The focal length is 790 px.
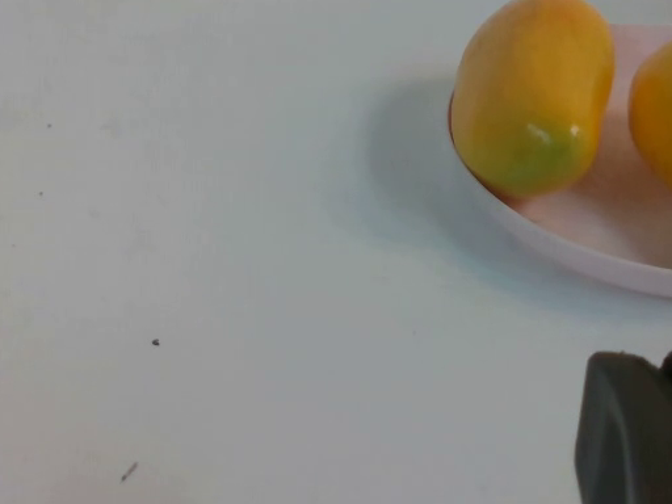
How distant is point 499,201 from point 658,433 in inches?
8.79

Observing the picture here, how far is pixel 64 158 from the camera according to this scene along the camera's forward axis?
37.1 cm

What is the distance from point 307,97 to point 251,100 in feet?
0.09

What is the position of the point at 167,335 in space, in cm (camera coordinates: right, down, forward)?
(-6.1, 3.0, 28.7)

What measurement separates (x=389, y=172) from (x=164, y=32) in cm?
18.5

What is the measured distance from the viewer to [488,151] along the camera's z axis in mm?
292

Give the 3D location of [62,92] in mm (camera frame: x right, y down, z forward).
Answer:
(-141, -83, 413)

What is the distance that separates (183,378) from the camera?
0.894ft

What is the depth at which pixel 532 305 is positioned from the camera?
291 mm

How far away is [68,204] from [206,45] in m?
0.14

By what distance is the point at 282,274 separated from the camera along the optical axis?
1.010 ft

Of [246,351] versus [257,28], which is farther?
[257,28]

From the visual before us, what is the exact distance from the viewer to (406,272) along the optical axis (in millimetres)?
306

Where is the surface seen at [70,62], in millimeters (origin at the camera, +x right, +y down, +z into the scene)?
(-145, -104, 436)

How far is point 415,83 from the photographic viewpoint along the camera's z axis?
407 mm

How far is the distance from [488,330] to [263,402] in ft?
0.28

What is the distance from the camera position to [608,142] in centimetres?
35.6

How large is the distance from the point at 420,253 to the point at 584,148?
0.07 metres

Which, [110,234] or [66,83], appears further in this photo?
[66,83]

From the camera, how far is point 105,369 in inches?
10.90

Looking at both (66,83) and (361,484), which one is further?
(66,83)

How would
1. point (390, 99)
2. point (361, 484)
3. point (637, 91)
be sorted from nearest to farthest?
point (361, 484) → point (637, 91) → point (390, 99)

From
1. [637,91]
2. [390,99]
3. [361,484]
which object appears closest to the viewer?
[361,484]
